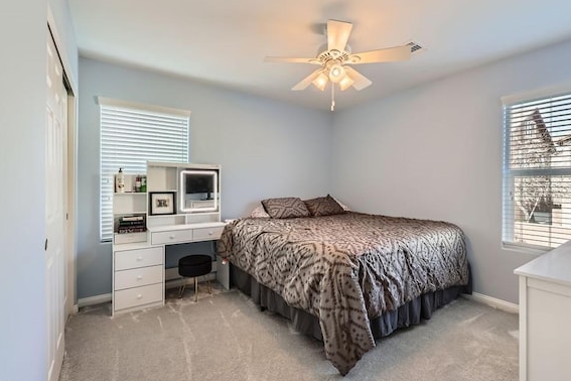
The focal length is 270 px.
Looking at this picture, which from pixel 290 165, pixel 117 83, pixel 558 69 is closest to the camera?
pixel 558 69

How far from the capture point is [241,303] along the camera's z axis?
2905 mm

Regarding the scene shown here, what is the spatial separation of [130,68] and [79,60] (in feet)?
1.50

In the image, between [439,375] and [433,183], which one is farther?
[433,183]

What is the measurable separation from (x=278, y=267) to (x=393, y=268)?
0.95m

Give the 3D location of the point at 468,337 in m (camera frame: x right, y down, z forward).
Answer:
(1.51, 1.21, 2.26)

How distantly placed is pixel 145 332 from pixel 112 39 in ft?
8.48

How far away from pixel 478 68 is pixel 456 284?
2324 mm

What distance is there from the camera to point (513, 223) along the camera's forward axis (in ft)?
9.00

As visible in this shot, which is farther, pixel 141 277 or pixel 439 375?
pixel 141 277

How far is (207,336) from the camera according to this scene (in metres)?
2.28

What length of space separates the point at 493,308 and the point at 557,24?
2.60 metres

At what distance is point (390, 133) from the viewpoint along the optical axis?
12.6 ft

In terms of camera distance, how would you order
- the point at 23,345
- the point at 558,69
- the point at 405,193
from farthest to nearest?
the point at 405,193
the point at 558,69
the point at 23,345

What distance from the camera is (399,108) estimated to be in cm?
370

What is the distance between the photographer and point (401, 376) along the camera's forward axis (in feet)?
5.96

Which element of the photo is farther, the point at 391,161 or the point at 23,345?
the point at 391,161

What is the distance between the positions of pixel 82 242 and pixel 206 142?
5.69 feet

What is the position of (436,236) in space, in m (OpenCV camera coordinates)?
(1.50, 0.45, 2.69)

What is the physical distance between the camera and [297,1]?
6.18 ft

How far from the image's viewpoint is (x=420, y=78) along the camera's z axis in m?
3.20

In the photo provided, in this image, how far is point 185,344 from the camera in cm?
217

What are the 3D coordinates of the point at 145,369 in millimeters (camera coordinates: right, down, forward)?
(-945, 1205, 1879)
